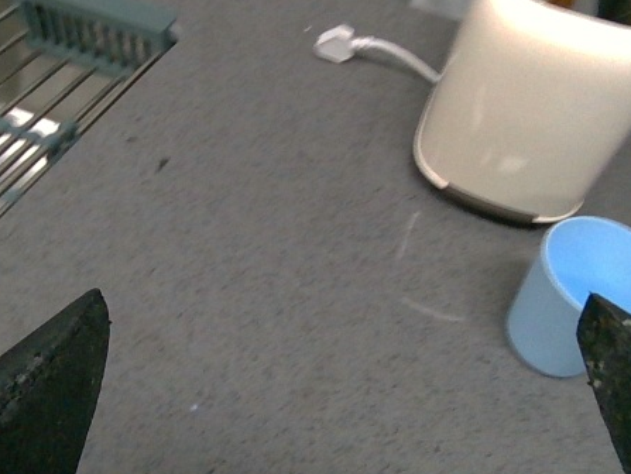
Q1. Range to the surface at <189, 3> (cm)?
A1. About 60.8 centimeters from the camera.

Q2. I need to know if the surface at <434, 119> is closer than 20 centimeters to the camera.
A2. no

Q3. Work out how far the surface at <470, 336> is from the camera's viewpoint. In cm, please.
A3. I'd estimate 38.5 centimeters.

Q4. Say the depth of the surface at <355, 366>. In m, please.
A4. The surface at <355, 366> sits about 0.360 meters away.

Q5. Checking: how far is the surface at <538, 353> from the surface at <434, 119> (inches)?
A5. Somewhere around 7.1 inches.

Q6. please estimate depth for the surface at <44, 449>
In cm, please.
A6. About 7.9 centimeters from the camera.

